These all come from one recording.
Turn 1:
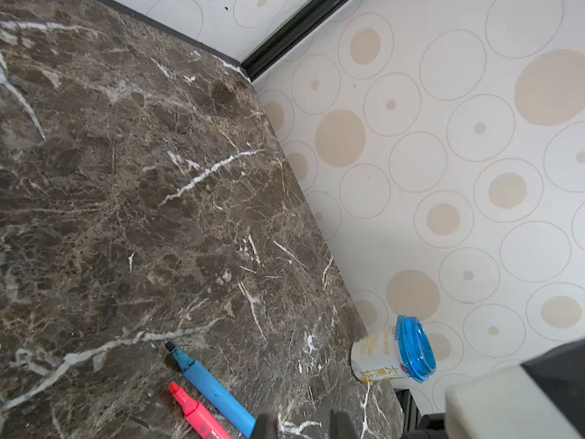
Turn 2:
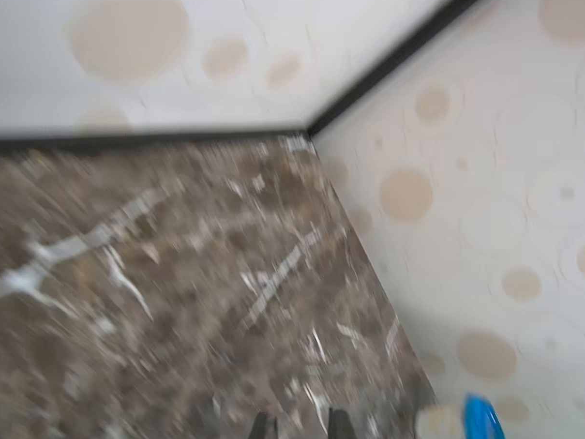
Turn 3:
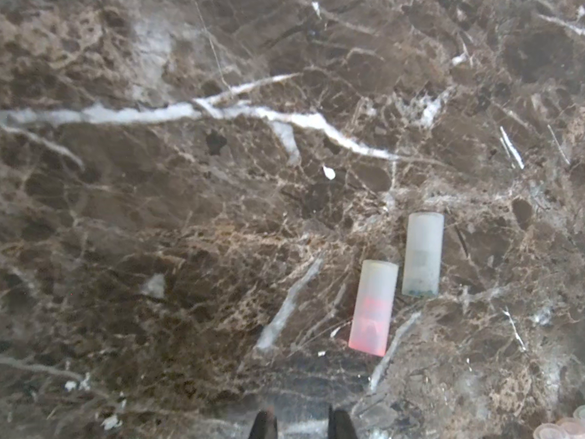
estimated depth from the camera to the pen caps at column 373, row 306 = 5 inches.
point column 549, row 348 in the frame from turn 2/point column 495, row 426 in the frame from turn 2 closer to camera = Point column 495, row 426 in the frame from turn 2.
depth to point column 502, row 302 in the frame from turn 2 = 23 inches.
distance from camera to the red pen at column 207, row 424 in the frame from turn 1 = 10 inches.
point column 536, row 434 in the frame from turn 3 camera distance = 6 inches.
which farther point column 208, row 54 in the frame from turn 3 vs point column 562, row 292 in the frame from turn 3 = Point column 562, row 292 in the frame from turn 3.
